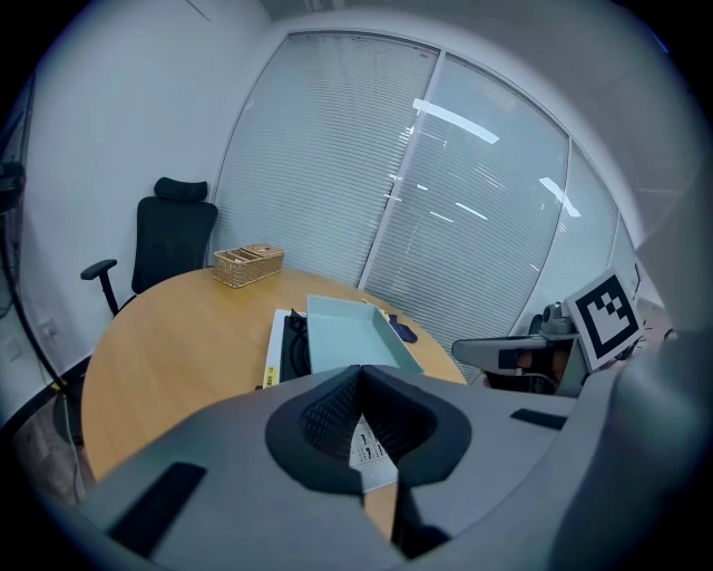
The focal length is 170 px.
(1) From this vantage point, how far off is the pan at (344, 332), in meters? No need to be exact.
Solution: Depth: 0.30 meters.
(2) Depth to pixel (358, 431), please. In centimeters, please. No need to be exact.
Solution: Roughly 16 centimeters from the viewpoint.
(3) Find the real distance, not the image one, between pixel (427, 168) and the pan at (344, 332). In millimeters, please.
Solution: Somewhere around 842 millimeters.
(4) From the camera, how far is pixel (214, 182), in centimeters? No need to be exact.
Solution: Roughly 74 centimeters.
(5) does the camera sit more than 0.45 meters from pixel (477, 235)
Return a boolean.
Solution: True
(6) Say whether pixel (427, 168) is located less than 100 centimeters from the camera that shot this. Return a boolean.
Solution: True
